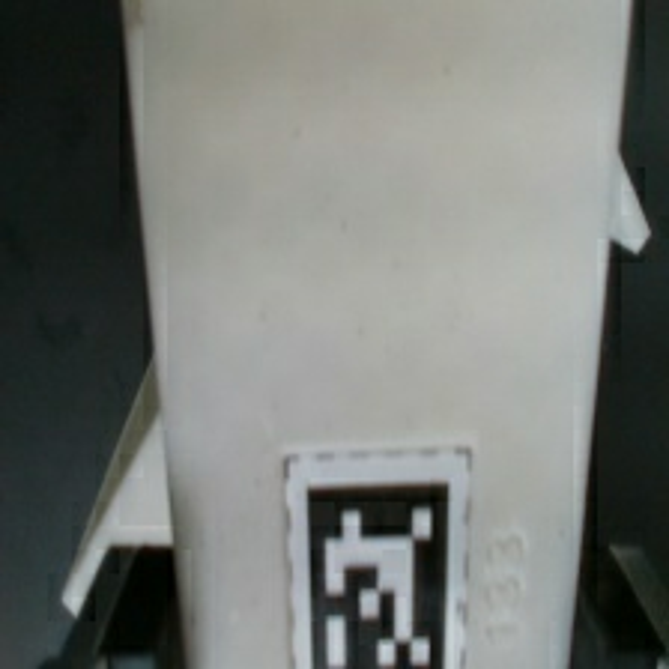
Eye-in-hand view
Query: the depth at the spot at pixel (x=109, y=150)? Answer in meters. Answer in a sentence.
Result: Measured from the camera, the spot at pixel (x=109, y=150) is 0.213 meters away.
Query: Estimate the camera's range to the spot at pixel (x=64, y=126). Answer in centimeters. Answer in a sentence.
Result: In camera coordinates, the spot at pixel (x=64, y=126) has a depth of 20.9 centimeters.
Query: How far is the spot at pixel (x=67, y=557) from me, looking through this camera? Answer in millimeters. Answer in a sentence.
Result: The spot at pixel (x=67, y=557) has a depth from the camera of 248 millimeters.
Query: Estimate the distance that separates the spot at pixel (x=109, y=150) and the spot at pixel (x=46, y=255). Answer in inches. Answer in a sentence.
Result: The actual distance between the spot at pixel (x=109, y=150) and the spot at pixel (x=46, y=255) is close to 1.6 inches.
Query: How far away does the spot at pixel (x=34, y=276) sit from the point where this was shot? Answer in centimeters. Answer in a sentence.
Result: Seen from the camera, the spot at pixel (x=34, y=276) lies at a depth of 22.0 centimeters.
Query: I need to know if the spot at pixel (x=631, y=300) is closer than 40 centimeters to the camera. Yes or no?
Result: Yes
